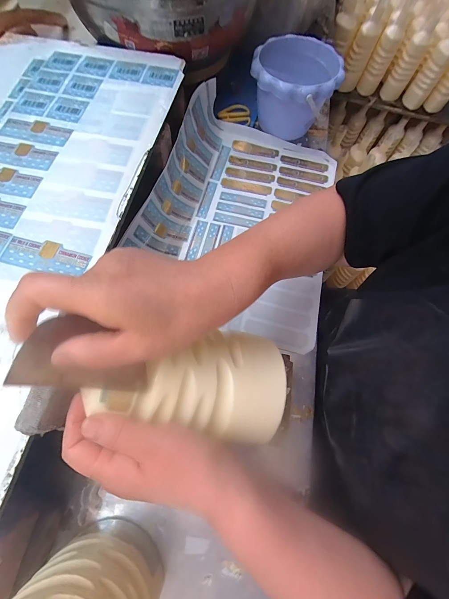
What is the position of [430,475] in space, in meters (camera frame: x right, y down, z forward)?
(0.148, 0.126, 0.190)

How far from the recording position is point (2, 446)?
0.225 metres

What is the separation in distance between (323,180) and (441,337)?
0.394m

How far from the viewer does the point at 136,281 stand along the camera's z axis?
0.535 ft

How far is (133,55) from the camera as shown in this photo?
1.303ft

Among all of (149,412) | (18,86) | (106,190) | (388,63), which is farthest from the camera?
(388,63)

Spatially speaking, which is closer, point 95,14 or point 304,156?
point 95,14

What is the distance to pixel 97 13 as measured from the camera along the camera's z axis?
1.257 ft

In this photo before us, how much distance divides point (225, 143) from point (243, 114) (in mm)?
81

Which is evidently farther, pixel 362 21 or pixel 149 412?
pixel 362 21

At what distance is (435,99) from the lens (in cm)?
99.9

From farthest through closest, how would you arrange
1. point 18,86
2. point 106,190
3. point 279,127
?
1. point 279,127
2. point 18,86
3. point 106,190

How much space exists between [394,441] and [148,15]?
0.578 meters

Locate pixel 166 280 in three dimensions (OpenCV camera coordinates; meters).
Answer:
(-0.038, -0.013, 0.175)

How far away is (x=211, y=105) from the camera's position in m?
0.483

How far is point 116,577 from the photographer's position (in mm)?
225

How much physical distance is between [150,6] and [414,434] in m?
0.573

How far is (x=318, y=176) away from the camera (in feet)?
1.651

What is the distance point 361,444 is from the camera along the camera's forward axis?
250 mm

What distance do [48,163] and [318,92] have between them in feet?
1.355

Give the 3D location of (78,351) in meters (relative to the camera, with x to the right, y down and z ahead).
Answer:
(-0.093, 0.033, 0.169)

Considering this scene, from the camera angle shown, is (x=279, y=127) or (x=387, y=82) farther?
(x=387, y=82)

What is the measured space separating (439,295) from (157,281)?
0.219 meters
